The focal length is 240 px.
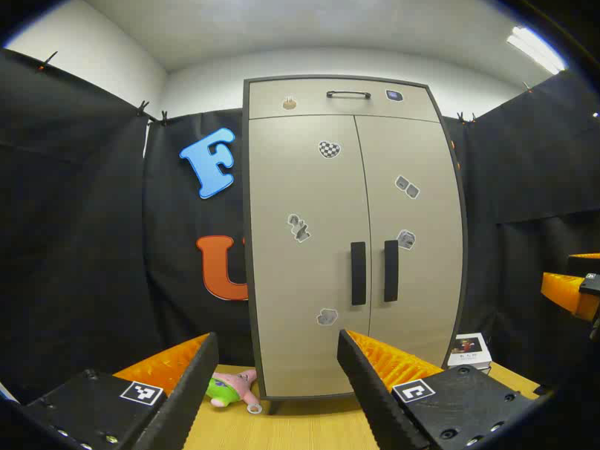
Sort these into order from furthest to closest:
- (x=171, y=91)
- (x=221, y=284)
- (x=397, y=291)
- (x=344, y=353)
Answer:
(x=171, y=91)
(x=221, y=284)
(x=397, y=291)
(x=344, y=353)

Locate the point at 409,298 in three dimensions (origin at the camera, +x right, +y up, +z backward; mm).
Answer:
(272, -200, -515)

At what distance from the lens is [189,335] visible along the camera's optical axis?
3.072ft

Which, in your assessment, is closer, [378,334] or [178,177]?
[378,334]

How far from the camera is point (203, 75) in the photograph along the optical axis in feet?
4.552

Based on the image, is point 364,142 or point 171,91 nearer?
point 364,142

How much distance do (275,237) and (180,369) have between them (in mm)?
446

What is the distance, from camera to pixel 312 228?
536 millimetres

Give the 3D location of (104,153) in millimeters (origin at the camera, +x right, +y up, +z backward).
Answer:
(-781, 343, -676)

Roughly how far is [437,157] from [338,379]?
73.7 centimetres

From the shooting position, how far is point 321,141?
0.551 metres

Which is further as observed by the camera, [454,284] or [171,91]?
[171,91]

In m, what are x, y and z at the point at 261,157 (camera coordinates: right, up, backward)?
(-0.091, 0.185, -0.541)

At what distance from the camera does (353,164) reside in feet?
1.792

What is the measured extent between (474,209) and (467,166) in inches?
9.95

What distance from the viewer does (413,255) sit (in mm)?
525

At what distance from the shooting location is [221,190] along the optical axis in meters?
1.017

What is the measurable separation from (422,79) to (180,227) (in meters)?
2.042

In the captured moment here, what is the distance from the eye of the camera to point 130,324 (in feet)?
2.334

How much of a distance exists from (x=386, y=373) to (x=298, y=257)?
44.4 centimetres

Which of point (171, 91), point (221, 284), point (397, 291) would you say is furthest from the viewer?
point (171, 91)

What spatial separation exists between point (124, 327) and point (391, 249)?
1.006m

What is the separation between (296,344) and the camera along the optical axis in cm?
51.7
